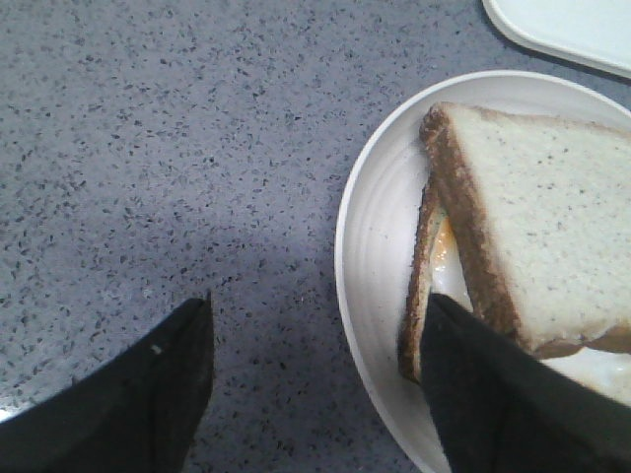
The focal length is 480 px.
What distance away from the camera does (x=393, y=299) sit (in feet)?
0.685

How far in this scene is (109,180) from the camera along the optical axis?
203 millimetres

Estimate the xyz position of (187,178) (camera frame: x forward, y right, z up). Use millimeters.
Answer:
(210, -56, 16)

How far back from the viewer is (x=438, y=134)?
20.7 cm

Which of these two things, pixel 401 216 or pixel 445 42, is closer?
pixel 401 216

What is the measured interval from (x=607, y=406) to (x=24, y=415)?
83mm

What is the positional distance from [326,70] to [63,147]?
4.95 inches

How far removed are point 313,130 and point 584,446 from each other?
18.7 cm

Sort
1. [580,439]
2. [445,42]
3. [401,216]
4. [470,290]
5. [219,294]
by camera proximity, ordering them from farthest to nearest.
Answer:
1. [445,42]
2. [401,216]
3. [219,294]
4. [470,290]
5. [580,439]

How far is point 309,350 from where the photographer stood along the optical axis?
0.649ft

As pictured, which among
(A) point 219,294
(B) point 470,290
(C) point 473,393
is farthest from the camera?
(A) point 219,294

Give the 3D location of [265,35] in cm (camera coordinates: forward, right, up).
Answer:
(24.3, -2.5, 8.9)

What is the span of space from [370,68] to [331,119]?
39mm

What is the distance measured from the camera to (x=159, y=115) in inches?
8.54

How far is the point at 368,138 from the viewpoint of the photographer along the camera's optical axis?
236 mm

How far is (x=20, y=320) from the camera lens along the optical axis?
7.09 inches

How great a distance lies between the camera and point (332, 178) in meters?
0.225

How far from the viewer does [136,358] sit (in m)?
0.084

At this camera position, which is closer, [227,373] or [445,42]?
[227,373]

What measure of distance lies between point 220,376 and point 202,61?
143 mm

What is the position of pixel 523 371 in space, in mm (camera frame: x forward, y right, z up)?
(80, 34, -26)

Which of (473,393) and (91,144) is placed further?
(91,144)
